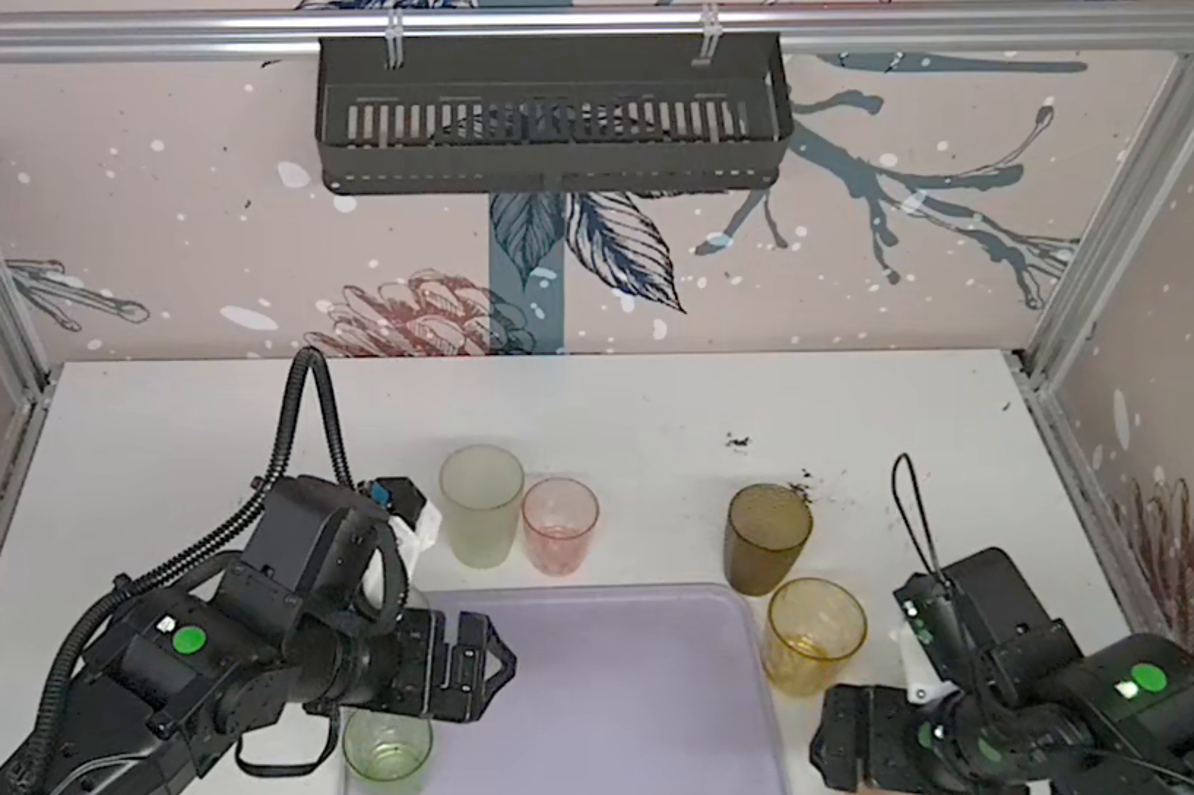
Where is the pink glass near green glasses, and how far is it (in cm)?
(559, 515), 105.7 cm
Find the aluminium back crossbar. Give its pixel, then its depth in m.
(341, 32), 0.938 m
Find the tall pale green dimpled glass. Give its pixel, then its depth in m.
(480, 485), 0.986 m
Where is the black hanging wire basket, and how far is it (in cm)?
(396, 116), 95.2 cm
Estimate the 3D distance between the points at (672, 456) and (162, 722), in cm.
76.5
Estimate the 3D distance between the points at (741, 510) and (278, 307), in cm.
56.9
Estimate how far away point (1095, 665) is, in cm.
52.6
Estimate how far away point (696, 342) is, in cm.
125.0
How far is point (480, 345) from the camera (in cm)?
125.6
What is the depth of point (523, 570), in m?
1.042
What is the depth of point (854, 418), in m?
1.196
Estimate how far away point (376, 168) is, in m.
0.923
